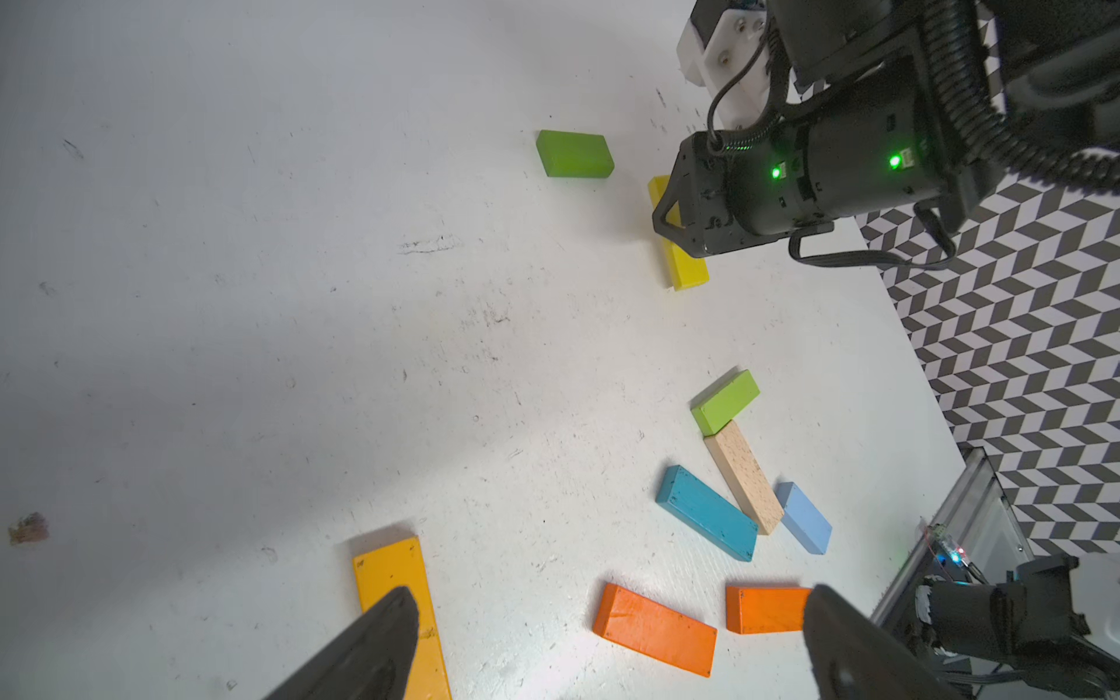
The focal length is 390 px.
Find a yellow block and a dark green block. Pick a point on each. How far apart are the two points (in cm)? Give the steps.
Yellow block: at (391, 567), depth ≈ 19.2 cm
Dark green block: at (573, 154), depth ≈ 32.0 cm
Difference in the image plane ≈ 27.1 cm
Depth difference = 32.0 − 19.2 = 12.8 cm
Straight-line distance = √(difference in the image plane² + depth difference²) = √(27.1² + 12.8²) = 30.0 cm
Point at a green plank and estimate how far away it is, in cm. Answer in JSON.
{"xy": [721, 406], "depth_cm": 33.3}
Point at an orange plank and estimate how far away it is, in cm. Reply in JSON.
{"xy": [636, 620], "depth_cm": 24.8}
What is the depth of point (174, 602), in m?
0.16
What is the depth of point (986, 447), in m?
0.58
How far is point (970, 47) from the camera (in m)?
0.14
